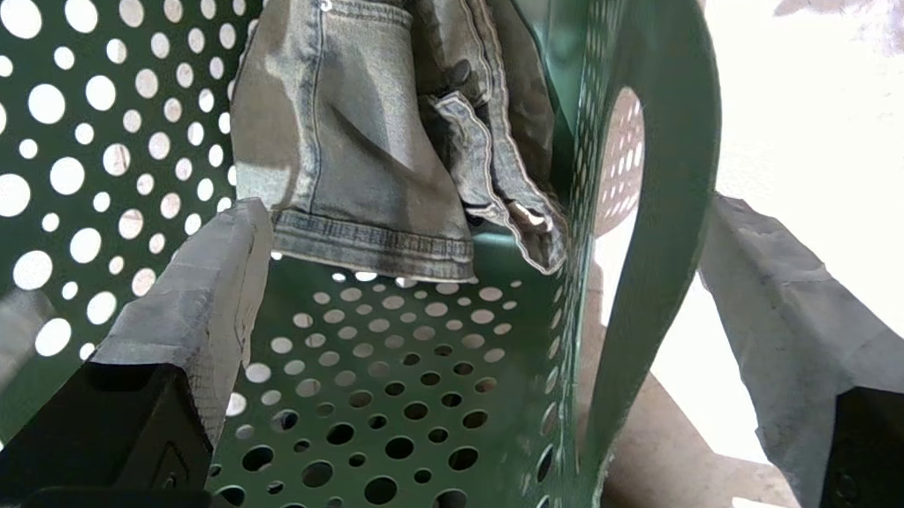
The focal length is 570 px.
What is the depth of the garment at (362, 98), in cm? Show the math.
Physical size ≈ 18.1 cm
Opposite edges: (233, 98), (507, 98)
Apparent size = 507 − 233 = 274 px
Depth = focal length × physical size ÷ apparent size = 570 × 18.1 ÷ 274 = 37.7 cm
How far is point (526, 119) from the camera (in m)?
0.418
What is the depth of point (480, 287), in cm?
46.0
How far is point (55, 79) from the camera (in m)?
0.282
